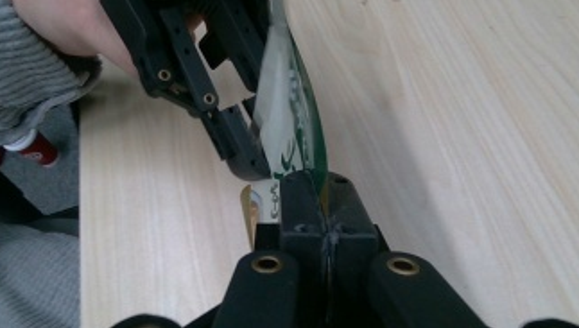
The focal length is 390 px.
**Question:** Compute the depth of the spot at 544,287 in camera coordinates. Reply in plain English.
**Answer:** Looking through the camera, the spot at 544,287 is about 22.6 centimeters away.

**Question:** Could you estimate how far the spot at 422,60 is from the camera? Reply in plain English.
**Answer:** In camera coordinates, the spot at 422,60 has a depth of 30.9 centimeters.

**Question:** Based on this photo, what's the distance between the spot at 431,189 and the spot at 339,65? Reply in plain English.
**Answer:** Going straight from the spot at 431,189 to the spot at 339,65 covers 12.3 centimeters.

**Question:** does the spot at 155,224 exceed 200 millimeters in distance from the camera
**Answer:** yes

